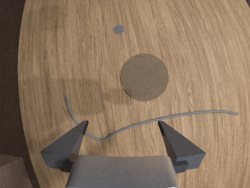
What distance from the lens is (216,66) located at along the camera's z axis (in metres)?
0.287

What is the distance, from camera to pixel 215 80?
0.286m

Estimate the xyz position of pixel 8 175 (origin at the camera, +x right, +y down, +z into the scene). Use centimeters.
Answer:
(-102.7, 73.6, 77.0)

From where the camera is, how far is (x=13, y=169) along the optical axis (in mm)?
854

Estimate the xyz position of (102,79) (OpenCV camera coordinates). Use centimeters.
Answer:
(-5.0, -3.1, 30.3)

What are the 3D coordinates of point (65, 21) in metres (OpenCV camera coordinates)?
(-0.160, -0.195, 0.317)

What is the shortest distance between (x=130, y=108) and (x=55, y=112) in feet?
0.600

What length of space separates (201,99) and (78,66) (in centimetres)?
29.6

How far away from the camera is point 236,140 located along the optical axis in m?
0.274

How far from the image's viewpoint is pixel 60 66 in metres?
0.311

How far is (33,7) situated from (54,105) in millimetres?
344

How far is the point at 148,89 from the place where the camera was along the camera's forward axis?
0.292m

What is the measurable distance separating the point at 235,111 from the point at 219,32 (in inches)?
8.38

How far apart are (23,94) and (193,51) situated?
1.504ft

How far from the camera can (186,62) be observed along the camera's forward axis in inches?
11.52

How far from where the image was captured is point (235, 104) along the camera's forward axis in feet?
0.916

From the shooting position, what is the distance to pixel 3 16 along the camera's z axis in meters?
1.139
